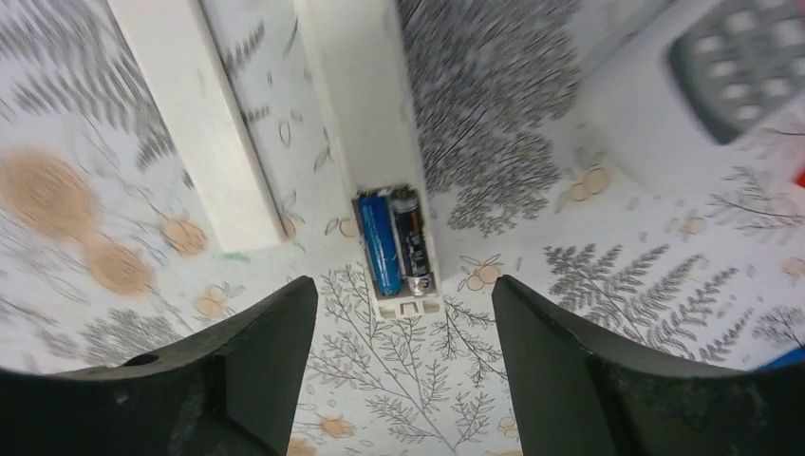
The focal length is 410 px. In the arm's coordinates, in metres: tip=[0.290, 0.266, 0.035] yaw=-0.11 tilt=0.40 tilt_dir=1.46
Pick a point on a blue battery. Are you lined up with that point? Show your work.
Blue battery: at (373, 204)
Where the gripper would land: (404, 266)
Error right in the image ≈ -0.011 m
Error up in the image ≈ 0.026 m
Image right, in the arm's axes = (cos(yaw), sin(yaw)) = (cos(-0.11), sin(-0.11)) = (0.994, -0.110)
Image up, in the arm's axes = (-sin(yaw), cos(yaw)) = (0.110, 0.994)
Move = error right * image right + error up * image up = -0.011 * (0.994, -0.110) + 0.026 * (0.110, 0.994) = (-0.008, 0.027) m
Goal = tip + move = (0.290, 0.266) + (-0.008, 0.027) = (0.282, 0.293) m
Length of the move = sqrt((-0.008)^2 + 0.027^2) = 0.028 m
Lined up (within 0.02 m)? 0.028 >= 0.02, so no
